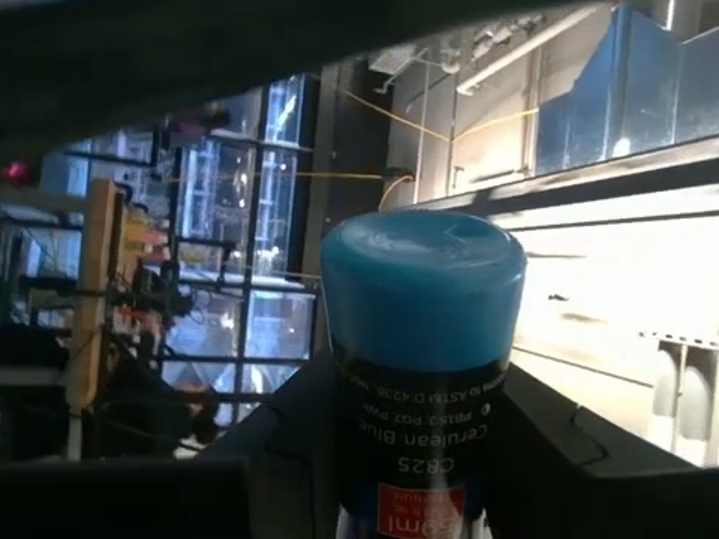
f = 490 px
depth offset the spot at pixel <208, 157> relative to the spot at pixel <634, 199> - 243cm.
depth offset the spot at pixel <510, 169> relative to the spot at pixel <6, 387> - 148cm.
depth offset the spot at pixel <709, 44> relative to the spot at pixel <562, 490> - 143cm.
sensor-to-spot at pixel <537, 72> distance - 295cm.
